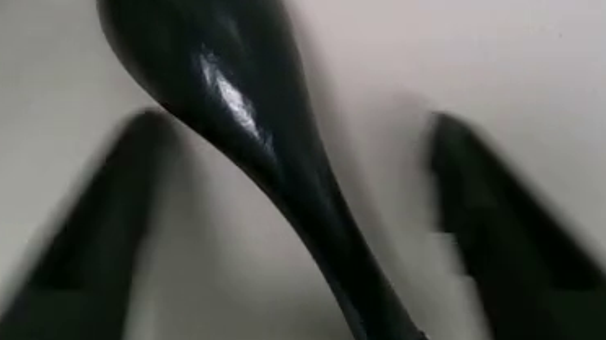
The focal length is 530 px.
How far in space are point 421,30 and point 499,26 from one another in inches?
0.82

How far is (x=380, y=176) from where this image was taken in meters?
0.134

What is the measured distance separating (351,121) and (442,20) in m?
0.037

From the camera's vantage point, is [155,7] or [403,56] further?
[403,56]

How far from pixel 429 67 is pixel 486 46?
0.054 ft

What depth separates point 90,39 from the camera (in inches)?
5.09

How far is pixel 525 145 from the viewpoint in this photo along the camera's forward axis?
13.9cm

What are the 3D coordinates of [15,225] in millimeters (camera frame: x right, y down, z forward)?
(-70, 14, 124)

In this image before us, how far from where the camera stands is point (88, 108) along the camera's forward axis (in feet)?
0.419

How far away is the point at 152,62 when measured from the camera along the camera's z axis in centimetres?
10.7

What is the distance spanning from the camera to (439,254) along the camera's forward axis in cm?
13.4

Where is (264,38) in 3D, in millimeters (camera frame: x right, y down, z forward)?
(-8, -28, 110)

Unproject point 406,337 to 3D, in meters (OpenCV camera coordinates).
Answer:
(0.022, 0.035, 0.116)

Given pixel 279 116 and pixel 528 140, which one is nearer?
pixel 279 116

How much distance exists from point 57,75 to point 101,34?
1.5 centimetres

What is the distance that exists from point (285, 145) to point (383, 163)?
0.115 ft

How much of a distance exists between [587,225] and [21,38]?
15.1cm

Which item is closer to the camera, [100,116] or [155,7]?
[155,7]

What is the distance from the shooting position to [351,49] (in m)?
0.136

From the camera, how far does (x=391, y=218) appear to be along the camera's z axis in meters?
0.134

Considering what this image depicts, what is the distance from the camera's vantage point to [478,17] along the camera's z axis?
0.463 ft
